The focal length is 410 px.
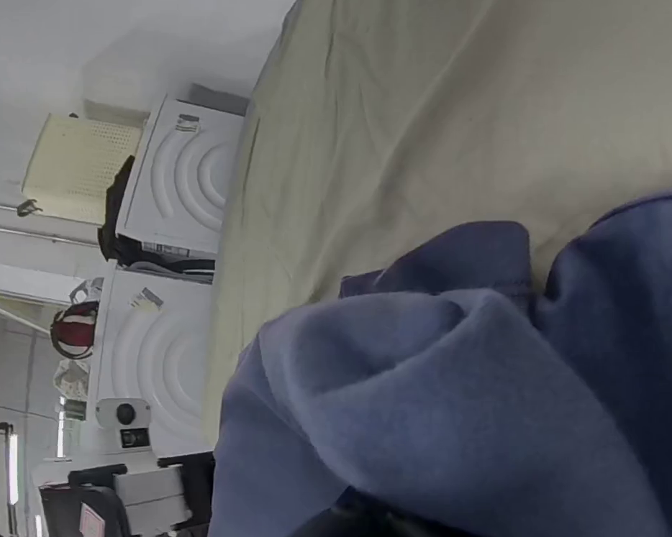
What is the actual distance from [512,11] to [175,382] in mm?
1228

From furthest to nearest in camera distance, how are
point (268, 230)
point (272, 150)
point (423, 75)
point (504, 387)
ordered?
point (272, 150), point (268, 230), point (423, 75), point (504, 387)

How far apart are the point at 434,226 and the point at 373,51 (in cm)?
16.4

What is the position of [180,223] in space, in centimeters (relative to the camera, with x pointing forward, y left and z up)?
(125.9, 49.8, 15.0)

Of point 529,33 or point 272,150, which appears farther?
point 272,150

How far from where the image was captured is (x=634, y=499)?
53 millimetres

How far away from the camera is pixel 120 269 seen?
3.825 feet

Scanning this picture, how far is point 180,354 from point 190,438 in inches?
10.03

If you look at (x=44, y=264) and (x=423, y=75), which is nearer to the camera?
(x=423, y=75)

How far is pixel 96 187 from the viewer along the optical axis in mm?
1410

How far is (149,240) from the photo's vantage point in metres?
1.20

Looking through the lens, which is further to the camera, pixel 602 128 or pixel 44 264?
pixel 44 264

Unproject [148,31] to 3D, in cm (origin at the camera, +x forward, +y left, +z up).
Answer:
(119.6, 66.6, 82.8)

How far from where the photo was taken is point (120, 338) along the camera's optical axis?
110.9 centimetres

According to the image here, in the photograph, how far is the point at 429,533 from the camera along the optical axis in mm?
68

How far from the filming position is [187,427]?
1108mm

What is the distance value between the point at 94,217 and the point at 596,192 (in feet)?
5.69

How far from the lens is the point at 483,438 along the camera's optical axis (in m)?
0.07

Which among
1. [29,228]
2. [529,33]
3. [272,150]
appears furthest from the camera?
[29,228]

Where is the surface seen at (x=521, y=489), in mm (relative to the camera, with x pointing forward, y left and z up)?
(61, -33, -40)

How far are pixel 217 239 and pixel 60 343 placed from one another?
60.6 cm

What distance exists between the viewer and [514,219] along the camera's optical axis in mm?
107

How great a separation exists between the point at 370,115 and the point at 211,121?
1347 mm
